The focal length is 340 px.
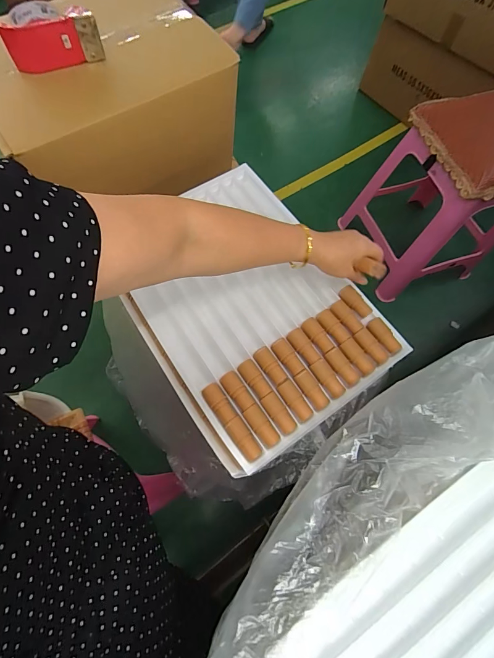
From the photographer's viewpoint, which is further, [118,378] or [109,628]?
[118,378]

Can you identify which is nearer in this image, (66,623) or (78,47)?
(66,623)

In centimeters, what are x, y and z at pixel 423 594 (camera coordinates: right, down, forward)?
(14.5, 21.8, 30.0)

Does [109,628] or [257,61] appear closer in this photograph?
[109,628]

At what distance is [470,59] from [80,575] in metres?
1.640

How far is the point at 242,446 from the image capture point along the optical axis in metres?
0.467

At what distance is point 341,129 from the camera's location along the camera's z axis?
4.798 ft

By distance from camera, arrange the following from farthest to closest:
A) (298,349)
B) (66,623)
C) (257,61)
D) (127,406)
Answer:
(257,61) > (127,406) > (298,349) > (66,623)

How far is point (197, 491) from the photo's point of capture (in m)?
0.657

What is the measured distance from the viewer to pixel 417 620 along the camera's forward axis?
292 mm

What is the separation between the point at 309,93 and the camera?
4.946ft

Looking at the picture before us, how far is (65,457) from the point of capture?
1.184ft

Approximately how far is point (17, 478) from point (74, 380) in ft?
2.682

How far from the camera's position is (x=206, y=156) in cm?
70.8

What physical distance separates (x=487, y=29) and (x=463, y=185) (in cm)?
69.3

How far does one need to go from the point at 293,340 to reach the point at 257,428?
0.452ft

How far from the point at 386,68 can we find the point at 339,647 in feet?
5.878

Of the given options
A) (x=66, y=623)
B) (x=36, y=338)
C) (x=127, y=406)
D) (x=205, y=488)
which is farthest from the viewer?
(x=127, y=406)

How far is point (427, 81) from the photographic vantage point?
1281 millimetres

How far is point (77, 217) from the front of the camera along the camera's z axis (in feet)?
0.668

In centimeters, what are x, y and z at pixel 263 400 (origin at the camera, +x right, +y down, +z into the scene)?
(2.3, 9.9, 48.8)

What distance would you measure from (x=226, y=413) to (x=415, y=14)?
1.487m

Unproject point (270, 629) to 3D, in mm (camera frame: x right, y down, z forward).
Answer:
(16, 208, 250)
